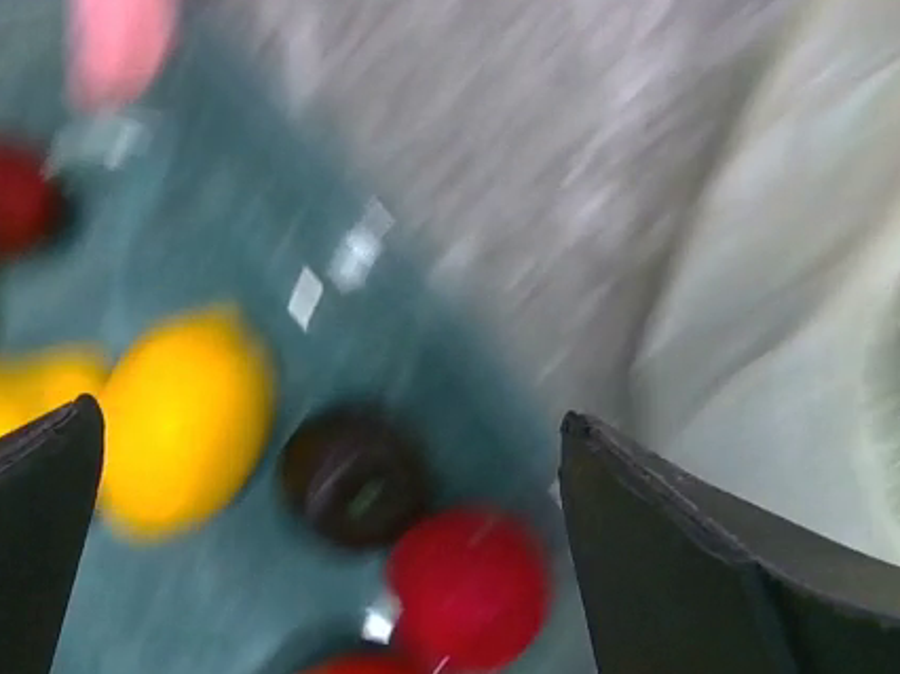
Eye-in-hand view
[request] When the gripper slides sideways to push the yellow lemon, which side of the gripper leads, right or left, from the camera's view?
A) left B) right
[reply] A)
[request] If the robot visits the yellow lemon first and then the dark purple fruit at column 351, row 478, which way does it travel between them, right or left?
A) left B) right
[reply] B)
